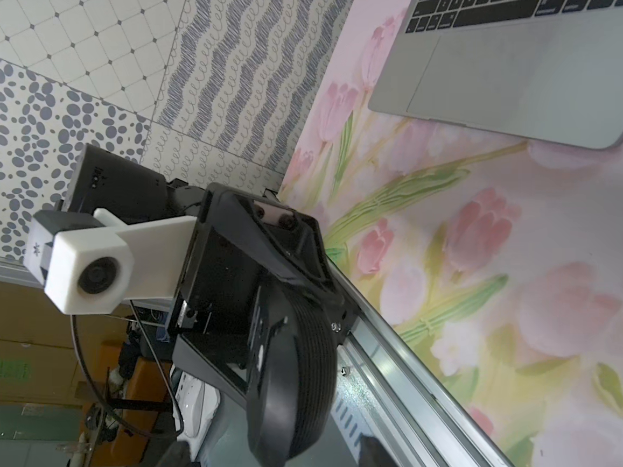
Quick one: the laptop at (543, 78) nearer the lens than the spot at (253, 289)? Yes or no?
No.
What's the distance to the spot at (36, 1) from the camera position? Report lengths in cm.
Approximately 51.2 cm.
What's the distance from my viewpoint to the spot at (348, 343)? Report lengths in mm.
448 mm, roughly.
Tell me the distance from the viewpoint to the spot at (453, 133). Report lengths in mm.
400 mm, roughly.
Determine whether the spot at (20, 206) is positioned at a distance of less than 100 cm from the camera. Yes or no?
Yes.
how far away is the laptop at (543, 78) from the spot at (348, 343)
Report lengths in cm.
The distance is about 30.9 cm.
